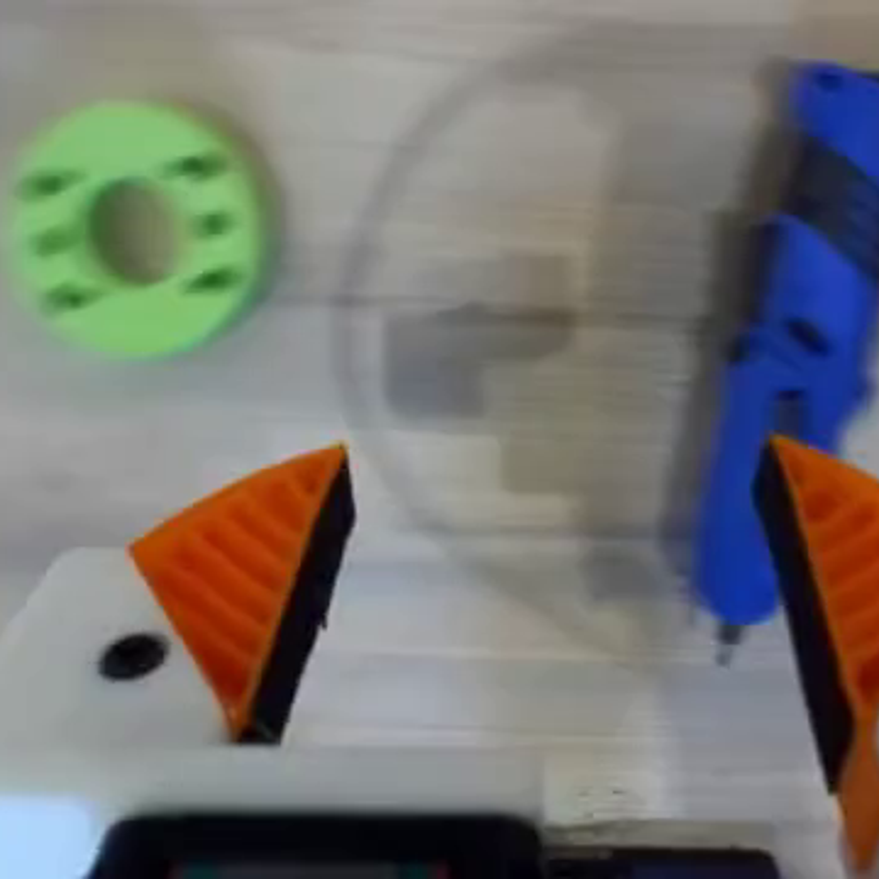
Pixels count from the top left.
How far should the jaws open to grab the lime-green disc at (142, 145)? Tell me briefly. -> Maybe 0.092m.
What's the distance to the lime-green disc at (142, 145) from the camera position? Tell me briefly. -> It's 0.307m away.
